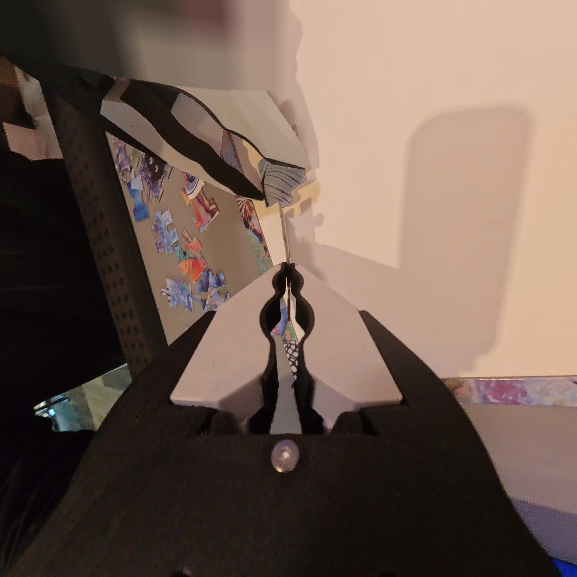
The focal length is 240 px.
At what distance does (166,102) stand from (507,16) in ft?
0.545

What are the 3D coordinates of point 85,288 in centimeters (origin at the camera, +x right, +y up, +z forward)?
(-29.1, 0.1, 34.8)

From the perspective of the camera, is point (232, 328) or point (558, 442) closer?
point (232, 328)

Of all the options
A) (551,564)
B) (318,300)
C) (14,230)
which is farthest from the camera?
(14,230)

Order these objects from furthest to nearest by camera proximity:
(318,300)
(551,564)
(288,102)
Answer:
(288,102) > (318,300) > (551,564)

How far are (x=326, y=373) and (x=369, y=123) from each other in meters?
0.141

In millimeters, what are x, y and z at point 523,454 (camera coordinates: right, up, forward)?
(124, -87, 127)

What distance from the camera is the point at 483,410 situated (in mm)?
134

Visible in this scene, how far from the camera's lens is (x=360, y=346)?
79 mm

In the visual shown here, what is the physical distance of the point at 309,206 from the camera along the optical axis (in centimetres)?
16.9

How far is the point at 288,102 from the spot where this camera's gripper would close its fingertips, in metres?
0.110

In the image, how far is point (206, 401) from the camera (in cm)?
6.3

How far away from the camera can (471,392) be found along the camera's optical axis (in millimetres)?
135

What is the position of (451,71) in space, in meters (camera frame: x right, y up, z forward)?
(0.077, 0.103, 0.115)

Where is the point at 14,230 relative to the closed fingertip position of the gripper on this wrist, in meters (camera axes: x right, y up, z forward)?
(-0.340, 0.057, 0.148)

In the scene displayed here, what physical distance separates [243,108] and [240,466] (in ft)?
0.438

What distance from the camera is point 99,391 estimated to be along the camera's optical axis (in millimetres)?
2560

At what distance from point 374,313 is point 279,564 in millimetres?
136

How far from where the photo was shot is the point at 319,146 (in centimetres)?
15.7

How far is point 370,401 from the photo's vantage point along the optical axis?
0.064 m

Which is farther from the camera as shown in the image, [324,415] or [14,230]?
[14,230]

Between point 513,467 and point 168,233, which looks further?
point 168,233

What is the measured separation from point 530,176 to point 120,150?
37.7 centimetres

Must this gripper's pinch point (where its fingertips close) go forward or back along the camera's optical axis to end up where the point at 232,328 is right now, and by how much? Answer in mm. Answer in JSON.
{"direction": "back", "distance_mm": 67}

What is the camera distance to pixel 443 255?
0.429ft

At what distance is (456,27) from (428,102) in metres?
0.029

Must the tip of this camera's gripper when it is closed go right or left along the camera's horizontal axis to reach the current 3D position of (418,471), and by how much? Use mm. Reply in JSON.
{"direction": "right", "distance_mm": 25}
